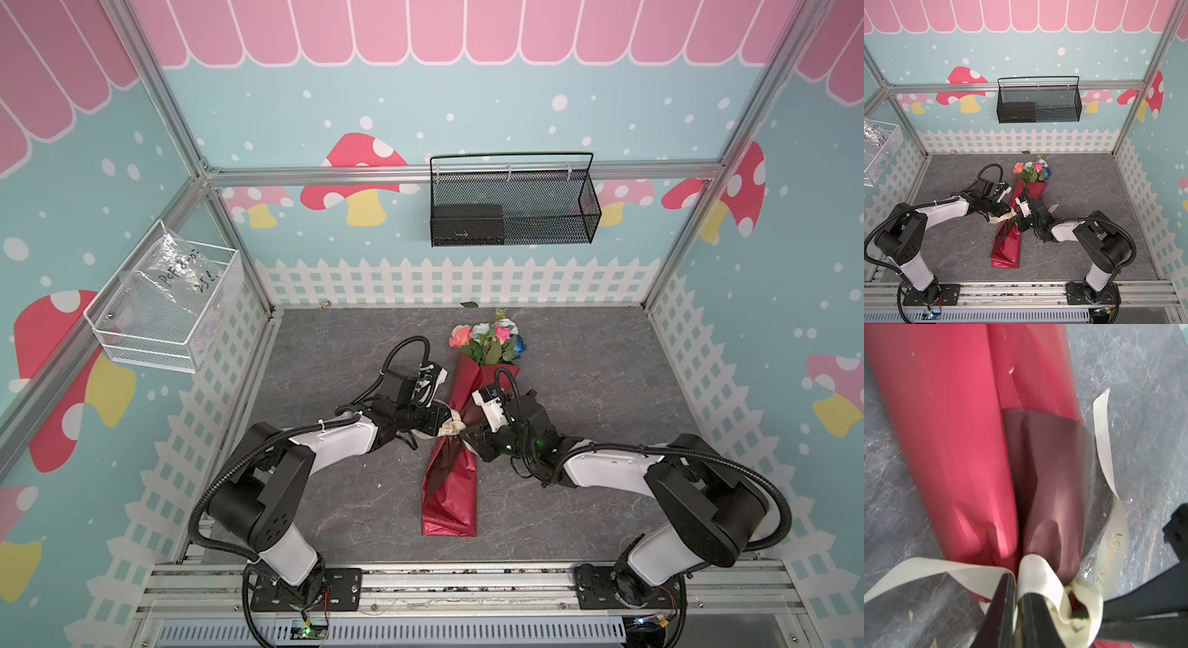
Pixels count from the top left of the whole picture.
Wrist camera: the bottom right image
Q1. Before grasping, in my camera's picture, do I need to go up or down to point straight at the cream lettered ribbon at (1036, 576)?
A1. up

